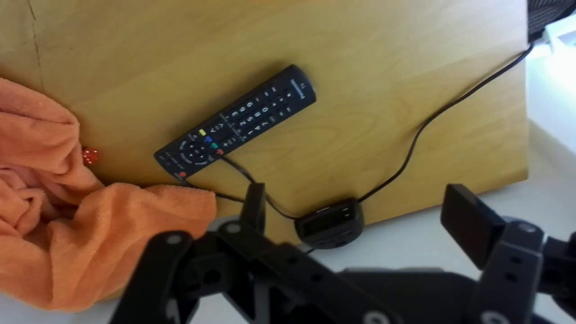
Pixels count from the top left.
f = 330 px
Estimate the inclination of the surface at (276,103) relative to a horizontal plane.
1 deg
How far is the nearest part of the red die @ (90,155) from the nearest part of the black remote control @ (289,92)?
9.4 centimeters
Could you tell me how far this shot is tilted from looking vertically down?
36 deg
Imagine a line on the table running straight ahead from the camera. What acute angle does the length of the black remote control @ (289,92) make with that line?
57 deg
